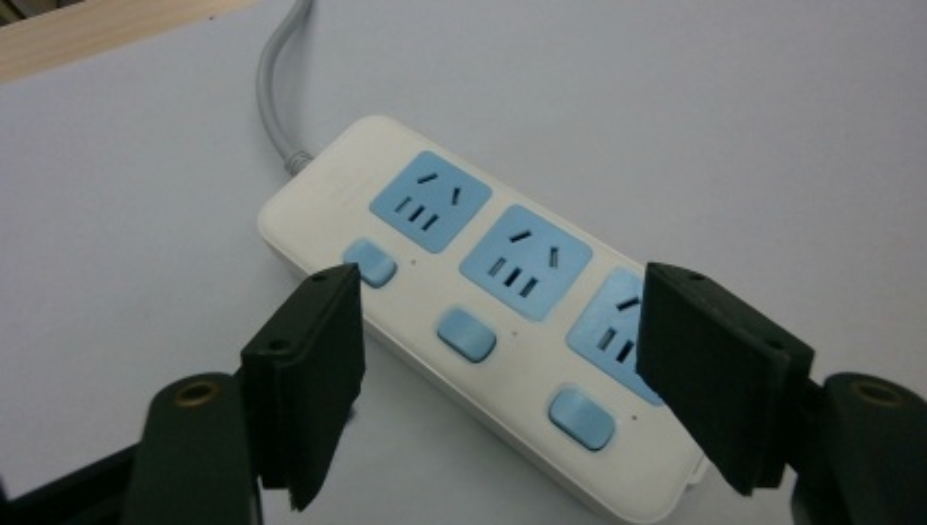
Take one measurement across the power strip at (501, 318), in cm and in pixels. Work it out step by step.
Physical span ≈ 7.1 cm
Edges: (444, 391), (574, 226)
Apparent span = √((574 − 444)² + (391 − 226)²) = 210 px
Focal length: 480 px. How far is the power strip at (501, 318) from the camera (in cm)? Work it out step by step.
Depth = focal length × physical span / apparent span = 480 × 7.1 / 210 = 16.2 cm
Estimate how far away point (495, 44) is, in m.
0.26
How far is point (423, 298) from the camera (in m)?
0.16
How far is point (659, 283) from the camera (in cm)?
9.4
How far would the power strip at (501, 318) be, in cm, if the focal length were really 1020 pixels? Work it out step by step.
Depth = focal length × physical span / apparent span = 1020 × 7.1 / 210 = 34.5 cm
